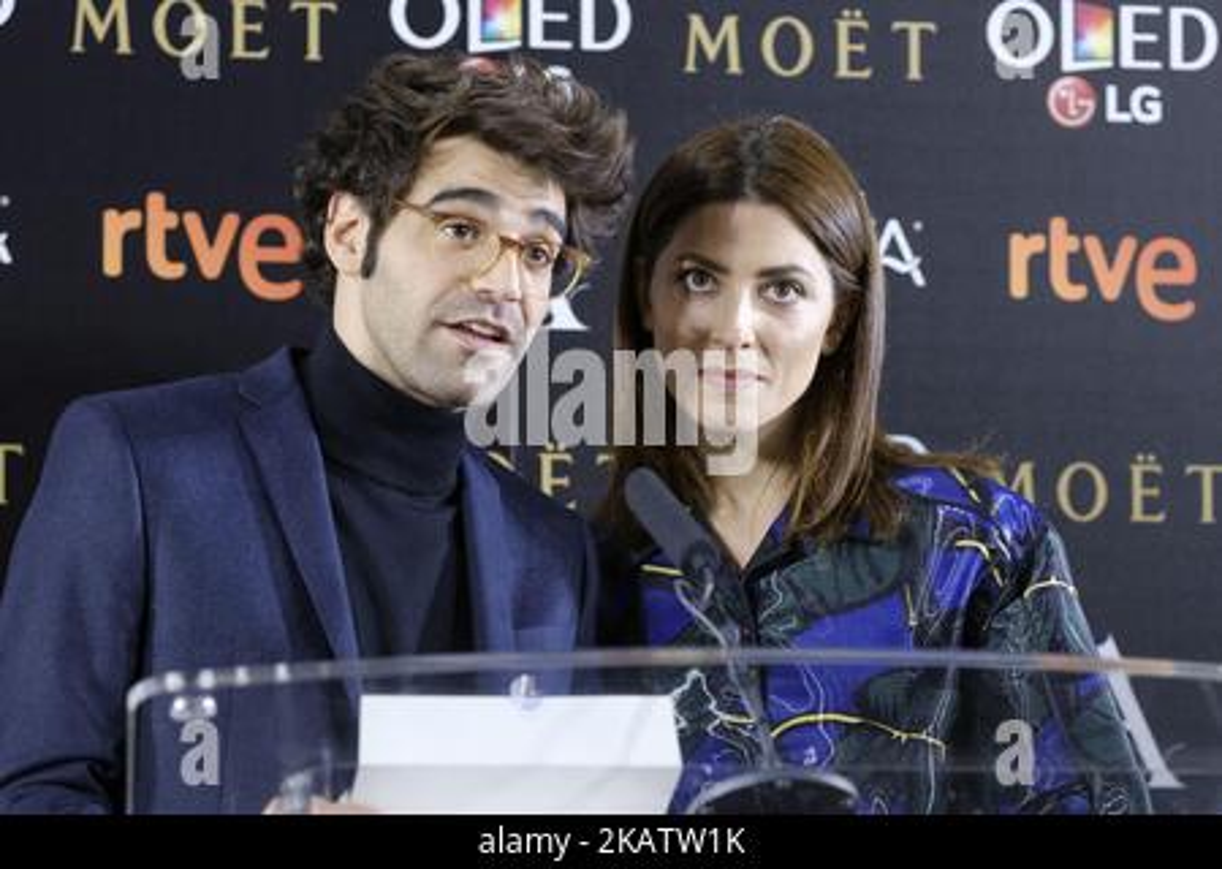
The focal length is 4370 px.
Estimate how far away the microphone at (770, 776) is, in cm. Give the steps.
Edge pixels: (628, 475), (829, 814)
Physical size across the view ≈ 20.8 cm
Size in the image = √((829 − 628)² + (814 − 475)²) = 394 px
Distance = focal length × physical size / size in the image = 4370 × 20.8 / 394 = 230.7 cm
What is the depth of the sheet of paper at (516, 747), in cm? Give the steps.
Edge pixels: (358, 753), (681, 753)
Physical size across the view ≈ 17.0 cm
Size in the image = 681 − 358 = 323 px
Distance = focal length × physical size / size in the image = 4370 × 17.0 / 323 = 230.0 cm
